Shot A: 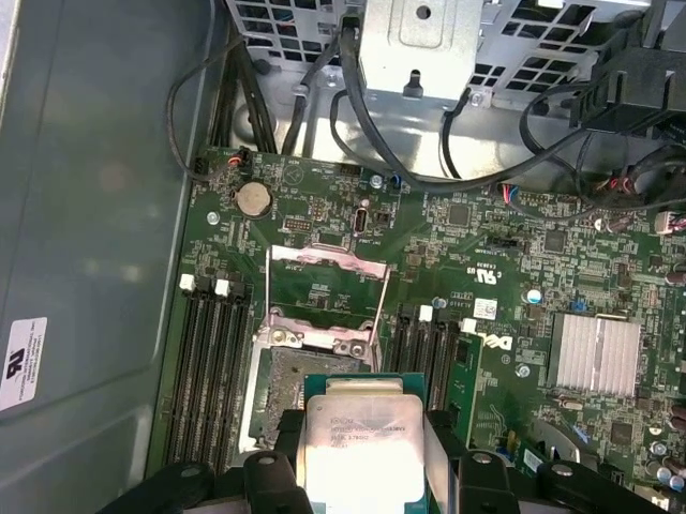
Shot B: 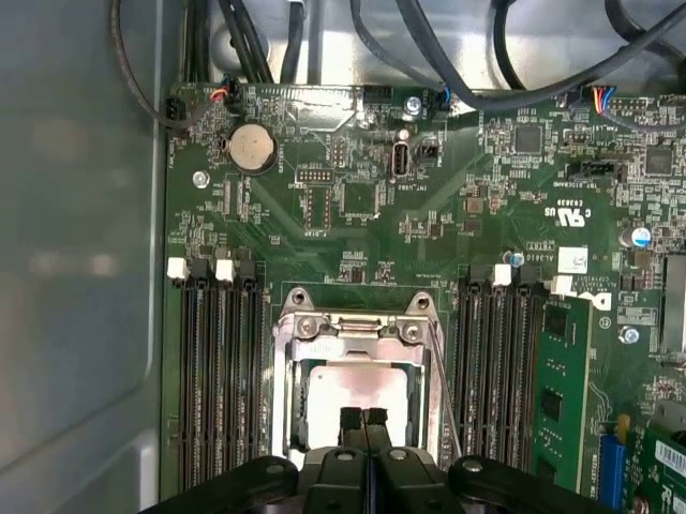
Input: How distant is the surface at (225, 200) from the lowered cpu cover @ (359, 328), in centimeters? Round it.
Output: 8 centimeters
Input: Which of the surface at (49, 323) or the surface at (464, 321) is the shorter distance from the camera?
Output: the surface at (49, 323)
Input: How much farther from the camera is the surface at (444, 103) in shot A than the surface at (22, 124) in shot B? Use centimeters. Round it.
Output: 7 centimeters
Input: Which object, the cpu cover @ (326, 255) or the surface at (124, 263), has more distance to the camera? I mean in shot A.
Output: the cpu cover @ (326, 255)
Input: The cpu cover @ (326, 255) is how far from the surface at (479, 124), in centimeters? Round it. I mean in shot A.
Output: 13 centimeters
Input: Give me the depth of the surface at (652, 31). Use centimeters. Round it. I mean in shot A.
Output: 18 centimeters
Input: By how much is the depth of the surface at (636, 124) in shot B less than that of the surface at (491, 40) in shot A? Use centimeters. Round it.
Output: 3 centimeters
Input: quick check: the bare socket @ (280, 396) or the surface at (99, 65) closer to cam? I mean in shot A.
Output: the surface at (99, 65)
